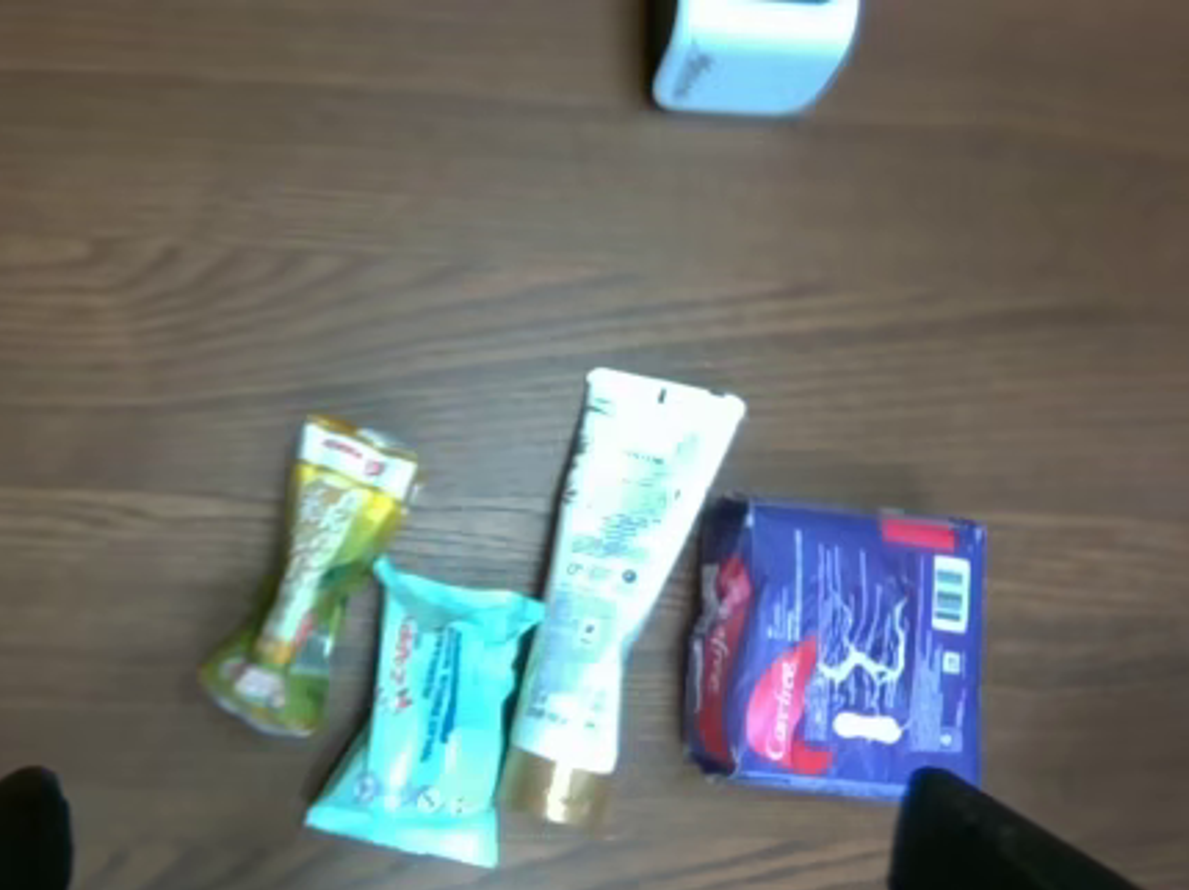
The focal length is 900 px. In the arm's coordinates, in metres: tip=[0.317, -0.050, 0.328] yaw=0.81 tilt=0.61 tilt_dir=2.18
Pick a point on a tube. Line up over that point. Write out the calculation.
Tube: pixel (656, 427)
Going straight down, the gripper lands at: (363, 668)
Offset right in the picture: about 0.135 m
Offset up in the picture: about 0.116 m
Picture right, in the arm's axes = (cos(yaw), sin(yaw)) = (cos(0.81), sin(0.81)) = (0.689, 0.724)
Picture up, in the arm's axes = (-sin(yaw), cos(yaw)) = (-0.724, 0.689)
Move = offset right * picture right + offset up * picture up = 0.135 * (0.689, 0.724) + 0.116 * (-0.724, 0.689) = (0.009, 0.178) m
New position = tip + move = (0.317, -0.050) + (0.009, 0.178) = (0.326, 0.128) m
Distance to move = sqrt(0.009^2 + 0.178^2) = 0.178 m
Lined up before the move (within 0.02 m)? 0.178 >= 0.02, so no
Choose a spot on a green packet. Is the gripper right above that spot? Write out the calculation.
Green packet: pixel (410, 789)
Going straight down, the gripper lands at: (363, 668)
Offset right in the picture: about 0.020 m
Offset up in the picture: about -0.050 m
Picture right, in the arm's axes = (cos(yaw), sin(yaw)) = (cos(0.81), sin(0.81)) = (0.689, 0.724)
Picture up, in the arm's axes = (-sin(yaw), cos(yaw)) = (-0.724, 0.689)
Move = offset right * picture right + offset up * picture up = 0.020 * (0.689, 0.724) + (-0.050) * (-0.724, 0.689) = (0.050, -0.020) m
New position = tip + move = (0.317, -0.050) + (0.050, -0.020) = (0.367, -0.070) m
Distance to move = sqrt(0.050^2 + (-0.020)^2) = 0.054 m
Lined up (within 0.02 m)? 0.054 >= 0.02, so no
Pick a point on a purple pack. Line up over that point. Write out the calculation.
Purple pack: pixel (839, 631)
Going straight down, the gripper lands at: (363, 668)
Offset right in the picture: about 0.201 m
Offset up in the picture: about 0.021 m
Picture right, in the arm's axes = (cos(yaw), sin(yaw)) = (cos(0.81), sin(0.81)) = (0.689, 0.724)
Picture up, in the arm's axes = (-sin(yaw), cos(yaw)) = (-0.724, 0.689)
Move = offset right * picture right + offset up * picture up = 0.201 * (0.689, 0.724) + 0.021 * (-0.724, 0.689) = (0.123, 0.160) m
New position = tip + move = (0.317, -0.050) + (0.123, 0.160) = (0.440, 0.110) m
Distance to move = sqrt(0.123^2 + 0.160^2) = 0.202 m
Lined up before the move (within 0.02 m)? 0.202 >= 0.02, so no
